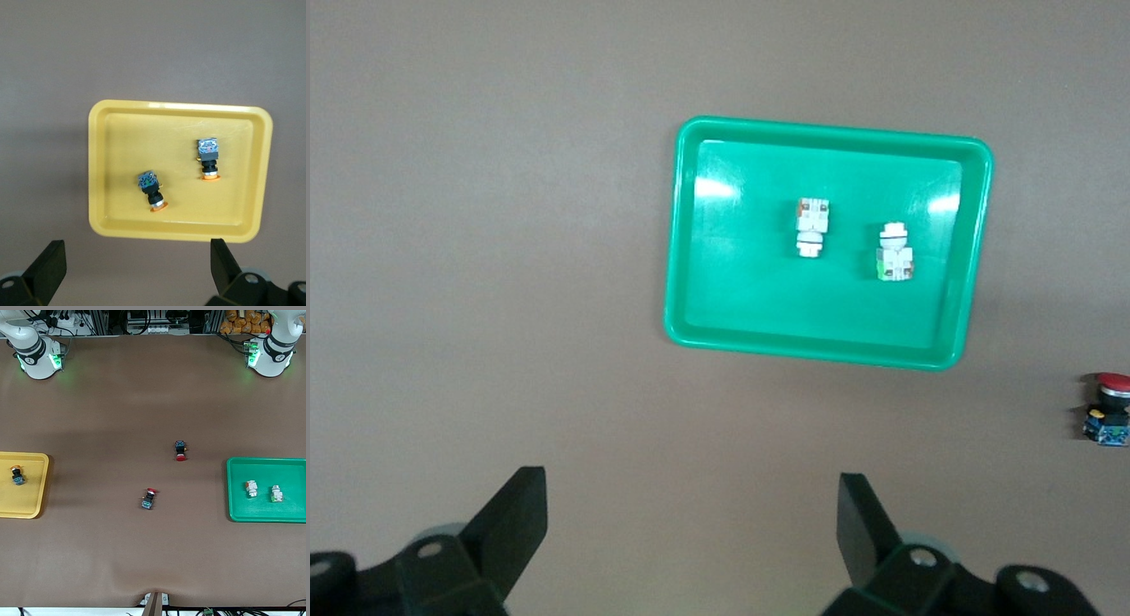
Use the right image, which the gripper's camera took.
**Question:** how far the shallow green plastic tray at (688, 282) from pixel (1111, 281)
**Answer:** approx. 480mm

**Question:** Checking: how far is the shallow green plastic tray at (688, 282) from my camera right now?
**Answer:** approx. 582mm

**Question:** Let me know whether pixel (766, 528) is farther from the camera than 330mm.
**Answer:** yep

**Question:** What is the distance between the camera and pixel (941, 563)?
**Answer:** approx. 103mm

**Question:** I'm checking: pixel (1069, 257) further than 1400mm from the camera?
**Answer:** nope

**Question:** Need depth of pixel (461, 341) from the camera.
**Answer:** approx. 612mm

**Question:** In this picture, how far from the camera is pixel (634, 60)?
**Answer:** approx. 544mm

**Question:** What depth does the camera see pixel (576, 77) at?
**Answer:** approx. 550mm

